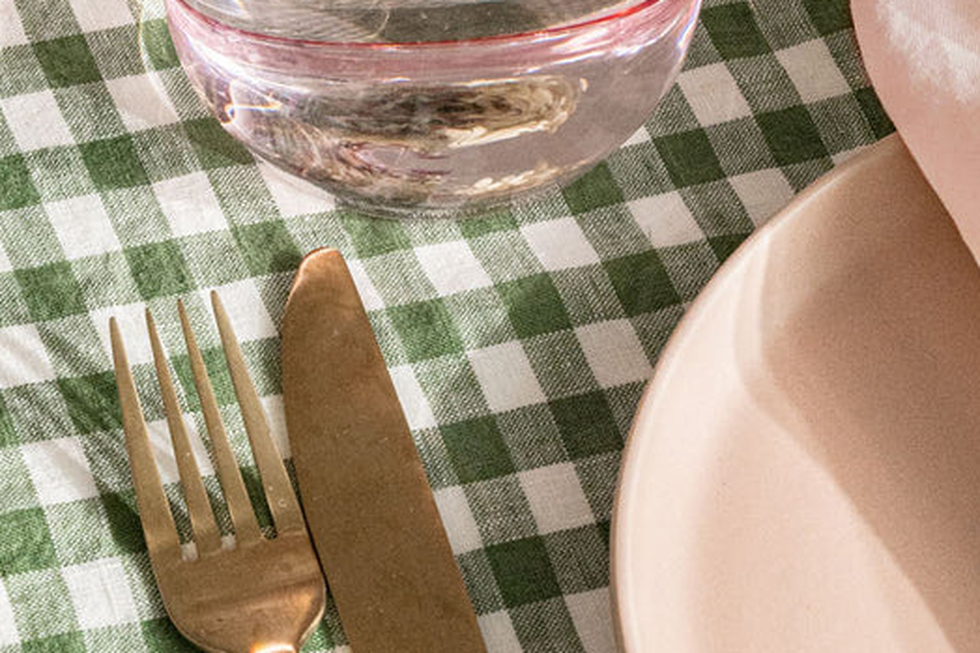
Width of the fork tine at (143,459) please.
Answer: 4 millimetres
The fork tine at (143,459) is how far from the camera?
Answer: 568 millimetres
